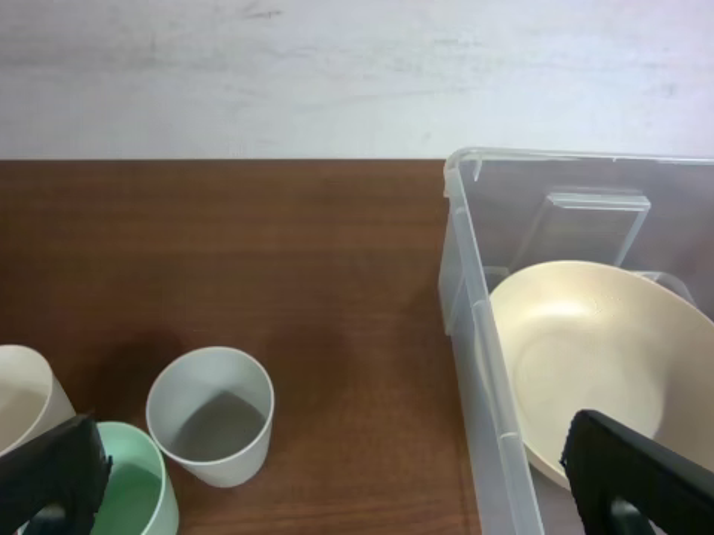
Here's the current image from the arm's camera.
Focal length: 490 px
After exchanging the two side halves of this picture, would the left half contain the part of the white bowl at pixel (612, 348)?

yes

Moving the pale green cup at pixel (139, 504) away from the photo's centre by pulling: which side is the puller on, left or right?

left

